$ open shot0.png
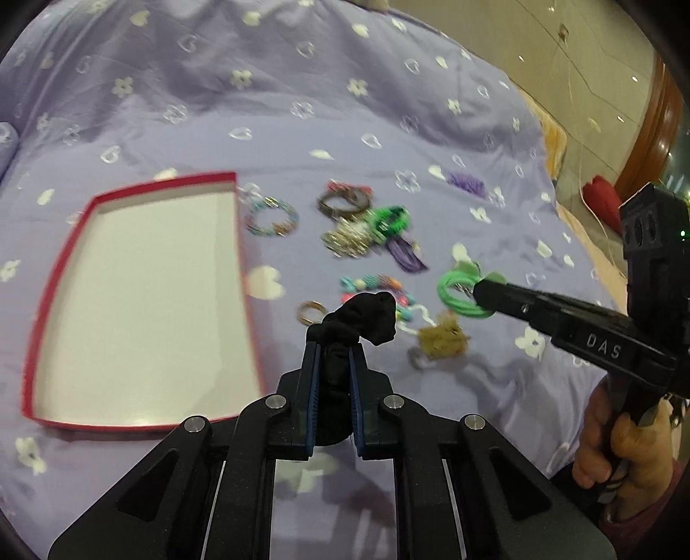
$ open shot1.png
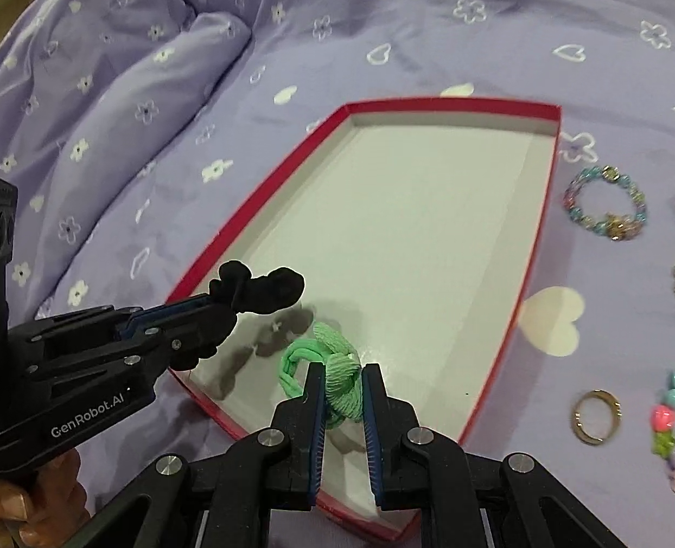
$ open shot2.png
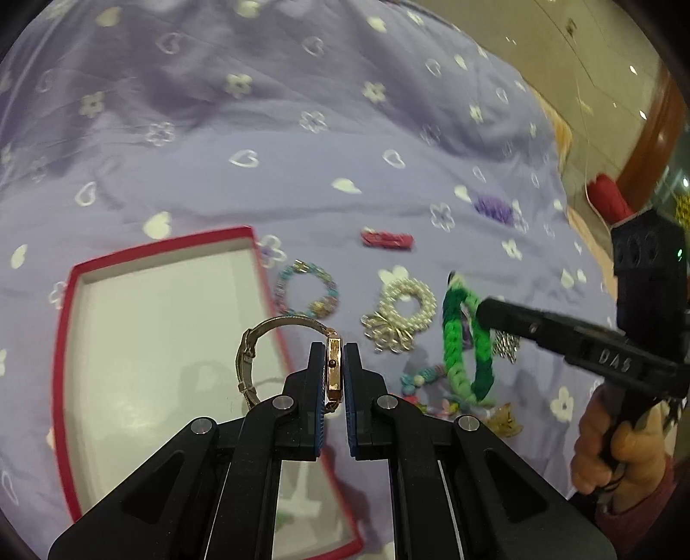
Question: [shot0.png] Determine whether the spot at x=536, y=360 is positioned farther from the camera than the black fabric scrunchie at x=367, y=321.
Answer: yes

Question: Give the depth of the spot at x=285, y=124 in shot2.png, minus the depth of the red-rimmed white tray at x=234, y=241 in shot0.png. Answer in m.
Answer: 0.106

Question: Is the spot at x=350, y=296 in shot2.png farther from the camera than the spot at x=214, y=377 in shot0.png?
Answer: yes

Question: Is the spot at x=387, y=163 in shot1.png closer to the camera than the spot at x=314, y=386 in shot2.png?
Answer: no

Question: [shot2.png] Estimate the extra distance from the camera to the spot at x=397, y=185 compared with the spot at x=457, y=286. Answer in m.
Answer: 0.203

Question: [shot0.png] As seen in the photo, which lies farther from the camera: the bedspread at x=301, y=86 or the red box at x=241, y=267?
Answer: bedspread

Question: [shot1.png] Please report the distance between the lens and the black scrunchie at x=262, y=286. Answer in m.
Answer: 0.168

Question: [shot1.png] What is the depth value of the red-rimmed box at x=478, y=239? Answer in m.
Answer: 0.183

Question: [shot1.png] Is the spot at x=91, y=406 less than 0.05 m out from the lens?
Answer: no

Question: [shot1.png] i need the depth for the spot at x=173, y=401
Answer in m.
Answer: 0.185

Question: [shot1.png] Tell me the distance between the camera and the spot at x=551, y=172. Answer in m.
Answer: 0.158

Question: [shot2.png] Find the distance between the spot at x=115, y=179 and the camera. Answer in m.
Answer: 0.247

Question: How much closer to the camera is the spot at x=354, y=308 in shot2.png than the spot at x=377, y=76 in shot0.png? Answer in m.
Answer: 0.198

